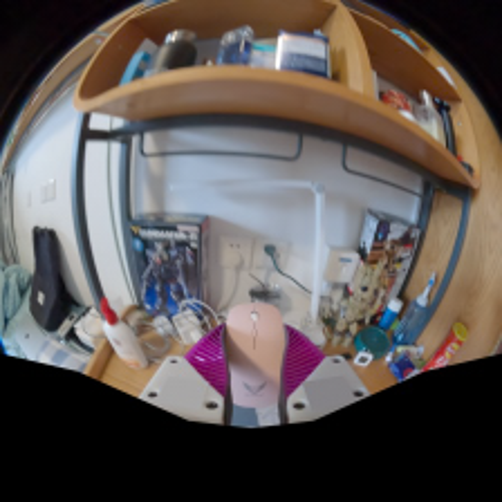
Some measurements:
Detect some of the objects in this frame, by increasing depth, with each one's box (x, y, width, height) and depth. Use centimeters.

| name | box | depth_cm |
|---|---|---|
| white bottle with red cap | [101, 298, 47, 72] | 30.3 |
| robot model kit box | [130, 213, 78, 105] | 44.9 |
| blue bottle | [379, 298, 24, 31] | 47.1 |
| green round container | [354, 325, 36, 34] | 48.1 |
| white desk lamp | [168, 179, 157, 166] | 52.6 |

